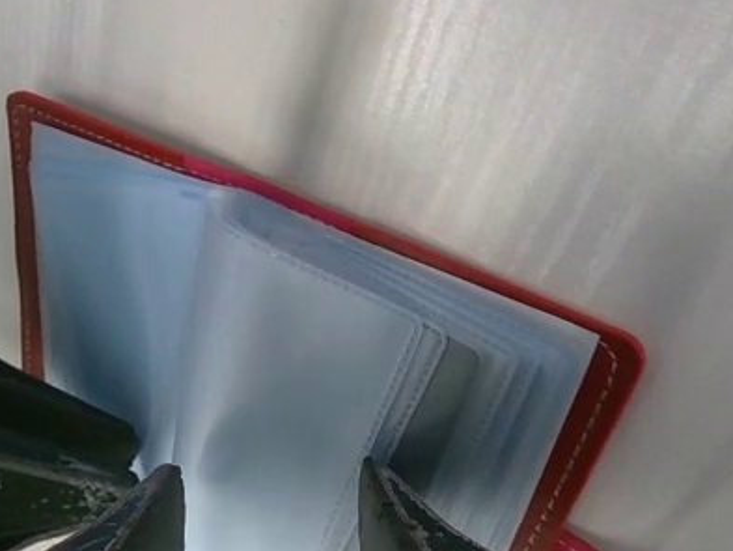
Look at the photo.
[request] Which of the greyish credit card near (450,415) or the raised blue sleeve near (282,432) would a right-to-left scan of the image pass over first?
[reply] the greyish credit card
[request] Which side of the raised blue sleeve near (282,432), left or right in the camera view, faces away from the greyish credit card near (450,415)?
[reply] left
